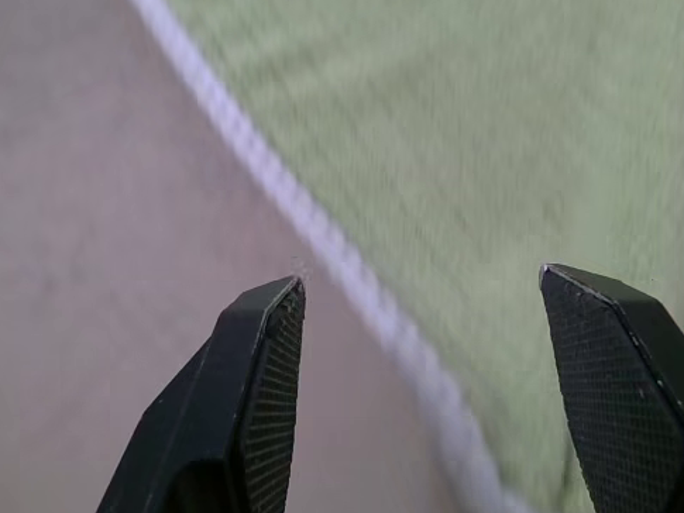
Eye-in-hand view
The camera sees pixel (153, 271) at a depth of 171 mm.
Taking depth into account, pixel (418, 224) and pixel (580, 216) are 49 mm apart.
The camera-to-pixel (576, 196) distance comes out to 168 mm.
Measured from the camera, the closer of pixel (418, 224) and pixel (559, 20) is pixel (418, 224).
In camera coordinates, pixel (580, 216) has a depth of 165 mm.
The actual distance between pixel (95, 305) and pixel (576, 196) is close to 149 mm.
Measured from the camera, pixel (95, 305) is 169 mm away.
